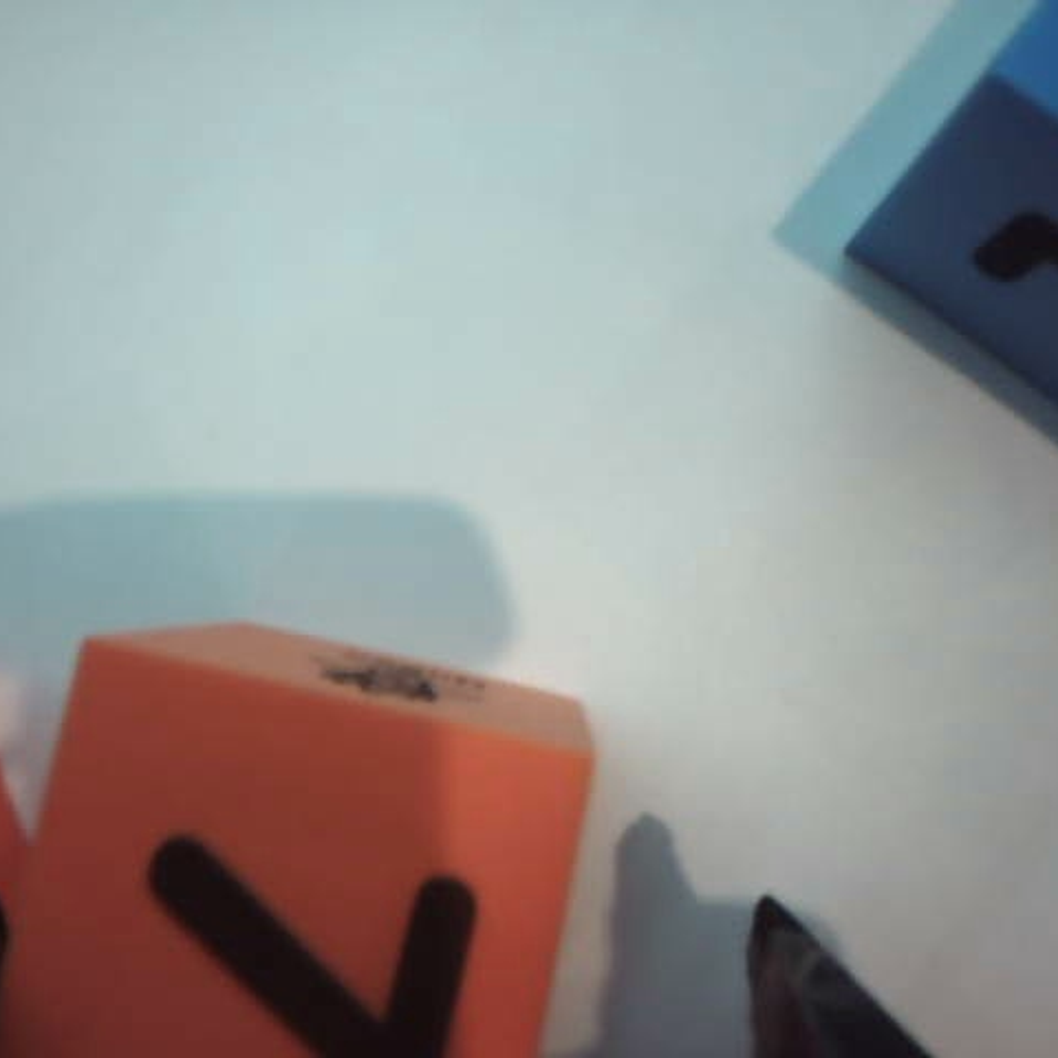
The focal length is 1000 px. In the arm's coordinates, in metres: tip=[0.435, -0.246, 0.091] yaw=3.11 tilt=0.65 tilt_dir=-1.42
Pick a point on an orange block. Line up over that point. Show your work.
Orange block: at (294, 860)
Spot straight below the gripper: (370, 932)
Error right in the picture ≈ -0.007 m
Error up in the picture ≈ 0.007 m
Picture right, in the arm's axes = (cos(yaw), sin(yaw)) = (cos(3.11), sin(3.11)) = (-1.000, 0.032)
Picture up, in the arm's axes = (-sin(yaw), cos(yaw)) = (-0.032, -1.000)
Move = error right * picture right + error up * picture up = -0.007 * (-1.000, 0.032) + 0.007 * (-0.032, -1.000) = (0.007, -0.007) m
Target = tip + move = (0.435, -0.246) + (0.007, -0.007) = (0.442, -0.253) m
Length of the move = sqrt(0.007^2 + (-0.007)^2) = 0.010 m
Lined up before moving (within 0.02 m)? 0.010 < 0.02, so yes
